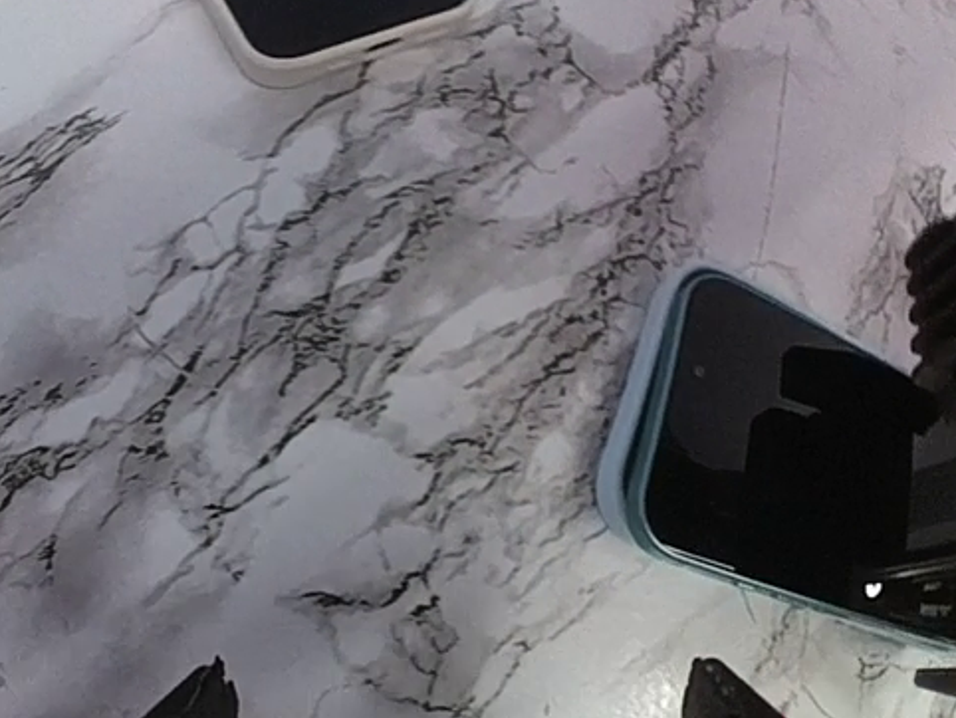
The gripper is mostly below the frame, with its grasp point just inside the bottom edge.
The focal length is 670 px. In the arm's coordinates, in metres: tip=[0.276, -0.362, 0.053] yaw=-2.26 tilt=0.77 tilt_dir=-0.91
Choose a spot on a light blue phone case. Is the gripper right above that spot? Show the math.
Light blue phone case: at (623, 473)
Spot straight below the gripper: (418, 667)
Gap right in the picture: about 0.045 m
Gap up in the picture: about 0.041 m
Picture right, in the arm's axes = (cos(yaw), sin(yaw)) = (cos(-2.26), sin(-2.26)) = (-0.636, -0.772)
Picture up, in the arm's axes = (-sin(yaw), cos(yaw)) = (0.772, -0.636)
Move = gap right * picture right + gap up * picture up = 0.045 * (-0.636, -0.772) + 0.041 * (0.772, -0.636) = (0.003, -0.061) m
Target = tip + move = (0.276, -0.362) + (0.003, -0.061) = (0.279, -0.423) m
Length of the move = sqrt(0.003^2 + (-0.061)^2) = 0.061 m
Lined up (within 0.02 m)? 0.061 >= 0.02, so no
